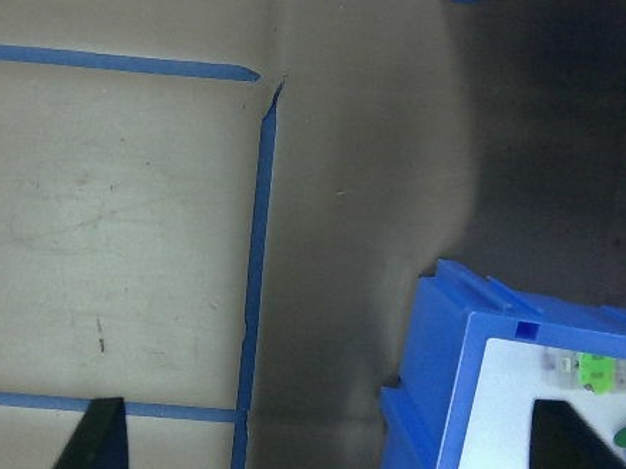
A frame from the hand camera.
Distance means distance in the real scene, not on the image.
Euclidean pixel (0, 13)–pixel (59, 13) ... 39mm
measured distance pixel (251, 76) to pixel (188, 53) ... 44mm
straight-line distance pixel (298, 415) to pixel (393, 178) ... 181mm
